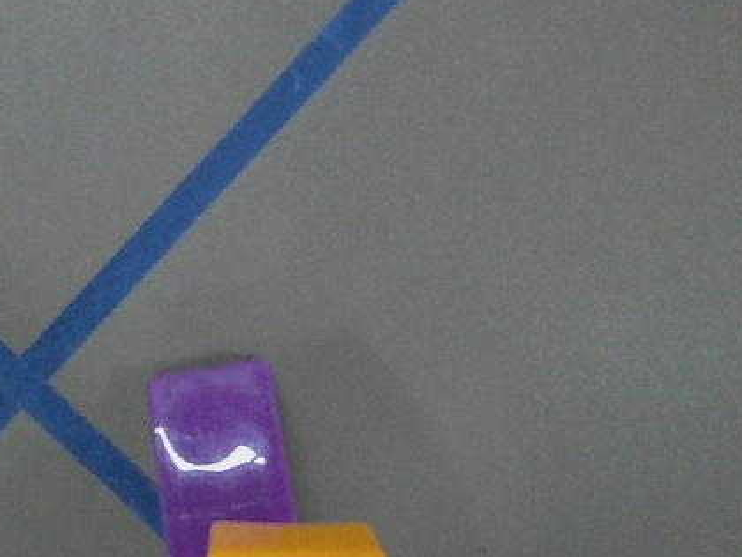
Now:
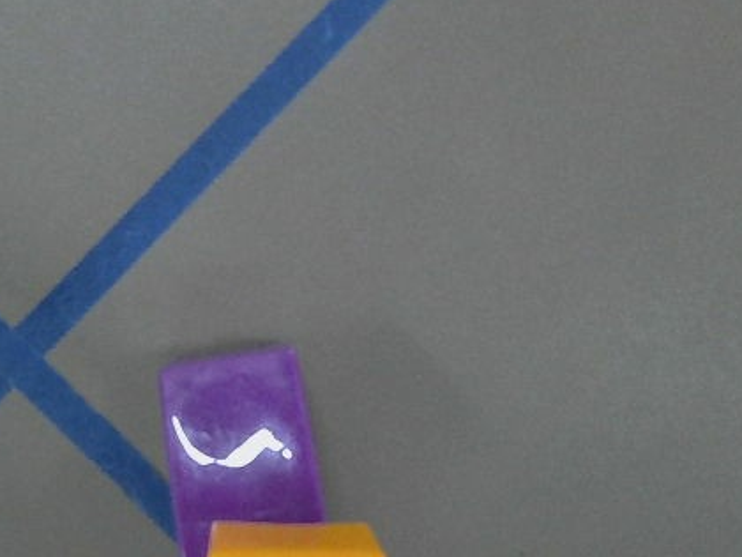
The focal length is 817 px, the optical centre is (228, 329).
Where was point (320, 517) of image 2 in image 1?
[291, 516]
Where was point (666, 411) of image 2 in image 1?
[612, 417]
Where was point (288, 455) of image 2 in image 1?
[262, 461]
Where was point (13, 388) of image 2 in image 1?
[20, 410]
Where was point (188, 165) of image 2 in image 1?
[173, 206]
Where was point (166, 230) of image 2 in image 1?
[156, 265]
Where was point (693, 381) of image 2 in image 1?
[635, 389]
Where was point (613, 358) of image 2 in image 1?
[562, 370]
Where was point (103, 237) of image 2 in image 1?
[99, 273]
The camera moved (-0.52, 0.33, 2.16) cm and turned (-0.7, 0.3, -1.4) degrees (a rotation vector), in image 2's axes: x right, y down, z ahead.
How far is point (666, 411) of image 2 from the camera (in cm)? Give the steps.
Same point in image 1: (612, 417)
Lens distortion: small
With the camera's turn undone = (612, 417) rotated by (0.7, -0.3, 1.4) degrees = (604, 416)
Shift in x = 604 - 666 = -62 px
Pixels from centre = 604 - 228 = 376 px
Depth = (focal length × move right - pixels from centre × move ahead) / shift = (817 × (-0.52) - 376 × 2.16) / (-62) = (-424.84 - 812.16) / (-62) = -1237 / (-62) = 20.0 cm
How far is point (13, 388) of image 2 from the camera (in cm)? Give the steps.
Same point in image 1: (20, 410)
Lens distortion: small
With the camera's turn undone = (20, 410) rotated by (0.7, -0.3, 1.4) degrees = (14, 395)
Shift in y = 395 - 388 = 7 px, too small to triangulate
Depth by eye ≈ 19.9 cm
